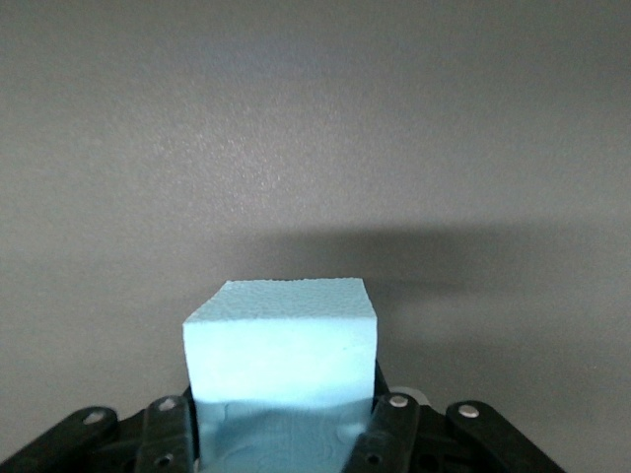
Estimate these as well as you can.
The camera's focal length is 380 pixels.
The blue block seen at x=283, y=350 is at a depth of 4.4in.
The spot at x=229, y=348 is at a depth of 4.4in.
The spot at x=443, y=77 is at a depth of 6.3in.
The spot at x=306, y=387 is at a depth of 4.5in.
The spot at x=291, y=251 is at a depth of 6.6in.
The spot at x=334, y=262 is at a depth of 6.6in.
